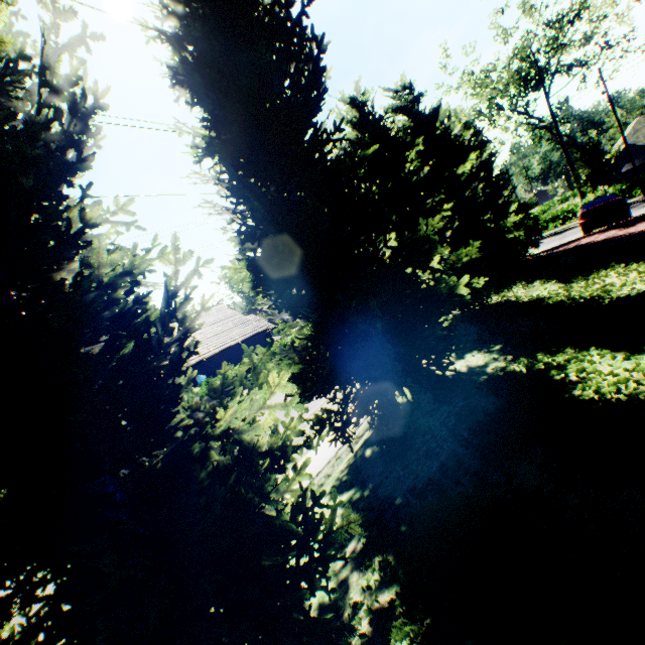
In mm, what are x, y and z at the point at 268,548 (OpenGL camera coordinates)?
(-474, -1990, -2836)

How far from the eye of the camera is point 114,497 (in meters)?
3.66

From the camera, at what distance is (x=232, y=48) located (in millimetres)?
6801

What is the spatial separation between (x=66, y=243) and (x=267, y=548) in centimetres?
356

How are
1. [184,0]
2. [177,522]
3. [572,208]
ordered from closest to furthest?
[177,522]
[184,0]
[572,208]

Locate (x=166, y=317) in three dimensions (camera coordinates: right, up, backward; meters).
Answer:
(-1.66, 0.05, -3.43)

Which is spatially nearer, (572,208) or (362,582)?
(362,582)

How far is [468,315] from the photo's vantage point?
11734 mm

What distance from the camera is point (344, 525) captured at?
11.9ft

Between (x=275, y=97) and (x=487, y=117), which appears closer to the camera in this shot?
(x=275, y=97)

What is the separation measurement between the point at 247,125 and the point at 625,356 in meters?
7.68

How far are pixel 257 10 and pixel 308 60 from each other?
1406 millimetres

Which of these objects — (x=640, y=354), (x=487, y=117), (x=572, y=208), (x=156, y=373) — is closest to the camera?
(x=156, y=373)

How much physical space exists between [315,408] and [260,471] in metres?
9.20

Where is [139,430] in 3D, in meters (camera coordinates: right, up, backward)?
(-1.96, -1.16, -3.46)

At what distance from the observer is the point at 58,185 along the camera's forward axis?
2852 millimetres

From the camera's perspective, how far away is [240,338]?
96.1 ft

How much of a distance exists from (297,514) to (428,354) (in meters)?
3.68

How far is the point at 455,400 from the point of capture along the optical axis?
22.9 feet

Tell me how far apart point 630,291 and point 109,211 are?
10099 millimetres

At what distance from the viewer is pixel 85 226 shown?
3287mm

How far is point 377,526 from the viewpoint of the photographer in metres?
4.98
